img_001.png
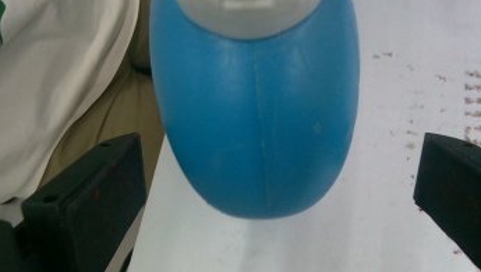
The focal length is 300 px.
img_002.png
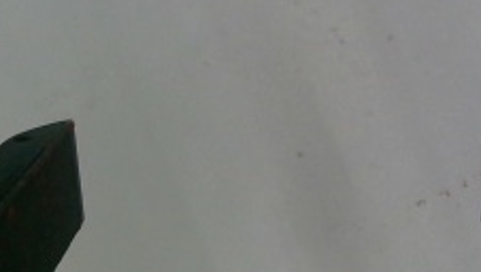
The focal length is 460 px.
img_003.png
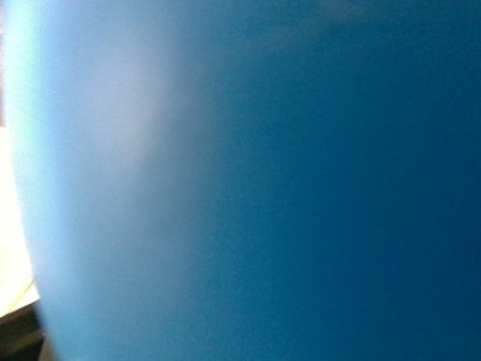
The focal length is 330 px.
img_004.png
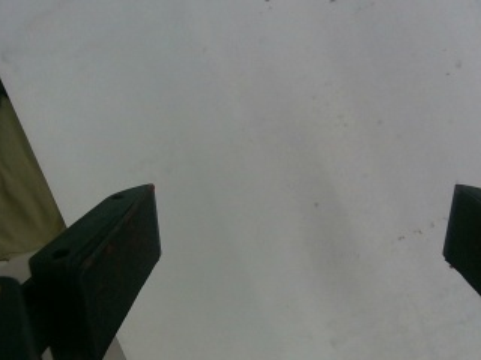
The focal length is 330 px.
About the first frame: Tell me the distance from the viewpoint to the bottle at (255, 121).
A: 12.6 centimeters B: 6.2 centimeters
B: 6.2 centimeters
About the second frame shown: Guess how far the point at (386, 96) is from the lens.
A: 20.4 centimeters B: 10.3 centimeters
A: 20.4 centimeters
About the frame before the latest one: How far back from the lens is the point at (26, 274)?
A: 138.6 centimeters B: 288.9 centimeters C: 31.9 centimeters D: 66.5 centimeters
C: 31.9 centimeters
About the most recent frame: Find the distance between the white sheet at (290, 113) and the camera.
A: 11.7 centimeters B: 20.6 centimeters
B: 20.6 centimeters
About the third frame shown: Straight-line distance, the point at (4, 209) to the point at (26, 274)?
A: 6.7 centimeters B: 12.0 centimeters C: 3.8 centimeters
A: 6.7 centimeters
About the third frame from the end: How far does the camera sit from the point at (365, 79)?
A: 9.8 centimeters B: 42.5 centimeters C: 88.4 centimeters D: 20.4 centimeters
D: 20.4 centimeters
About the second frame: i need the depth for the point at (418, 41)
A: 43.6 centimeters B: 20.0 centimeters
B: 20.0 centimeters
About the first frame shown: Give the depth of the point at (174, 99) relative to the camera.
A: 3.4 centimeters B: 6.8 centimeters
B: 6.8 centimeters
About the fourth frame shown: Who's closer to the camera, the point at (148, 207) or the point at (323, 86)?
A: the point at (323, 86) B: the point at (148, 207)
B: the point at (148, 207)
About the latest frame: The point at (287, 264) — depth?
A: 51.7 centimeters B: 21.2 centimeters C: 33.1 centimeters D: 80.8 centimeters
B: 21.2 centimeters
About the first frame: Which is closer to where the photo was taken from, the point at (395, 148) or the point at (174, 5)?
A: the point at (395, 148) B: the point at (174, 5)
B: the point at (174, 5)
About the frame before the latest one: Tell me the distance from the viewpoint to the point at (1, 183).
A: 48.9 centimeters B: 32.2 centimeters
B: 32.2 centimeters
